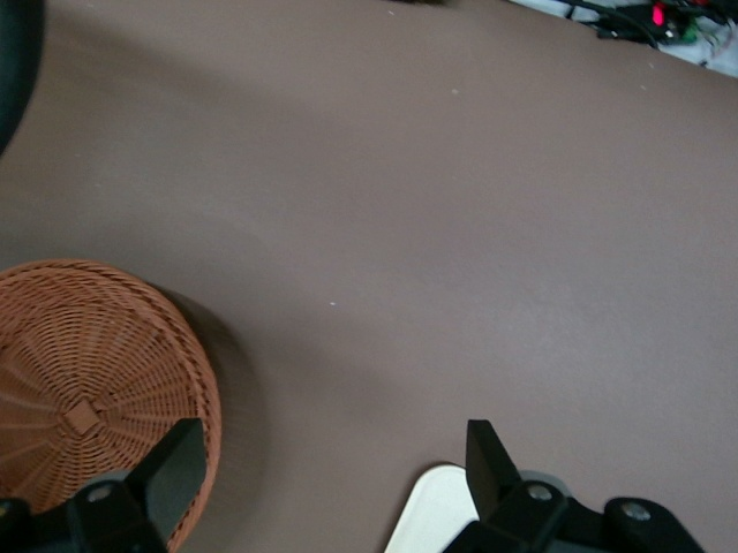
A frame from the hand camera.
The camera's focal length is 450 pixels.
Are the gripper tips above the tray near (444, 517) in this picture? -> Yes.
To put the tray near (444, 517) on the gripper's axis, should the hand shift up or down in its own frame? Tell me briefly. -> Shift down.
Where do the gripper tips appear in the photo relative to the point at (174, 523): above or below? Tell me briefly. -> In the photo, the gripper tips are above the point at (174, 523).
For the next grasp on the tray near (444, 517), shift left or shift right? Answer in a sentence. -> To reach the tray near (444, 517), the hand has to go right.
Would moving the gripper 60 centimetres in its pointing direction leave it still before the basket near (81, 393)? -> No
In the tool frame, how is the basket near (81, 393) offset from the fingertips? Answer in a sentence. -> Move the gripper 26.3 centimetres to the left, 9.5 centimetres down and 24.8 centimetres forward.
